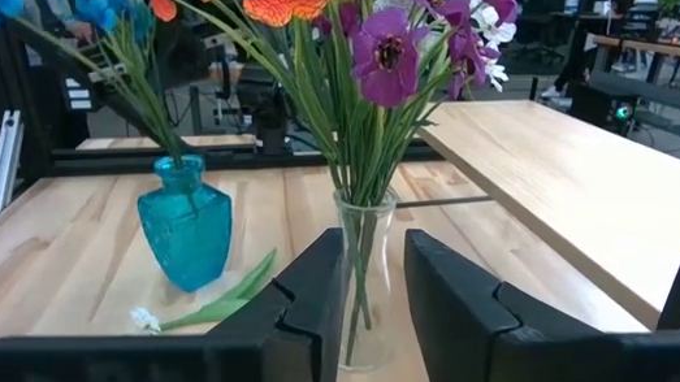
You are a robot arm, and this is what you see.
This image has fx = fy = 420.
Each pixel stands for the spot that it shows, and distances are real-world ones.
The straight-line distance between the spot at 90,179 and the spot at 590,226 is 0.674 m.
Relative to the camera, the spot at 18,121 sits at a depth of 0.601 m.
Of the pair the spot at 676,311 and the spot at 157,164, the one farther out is the spot at 157,164.
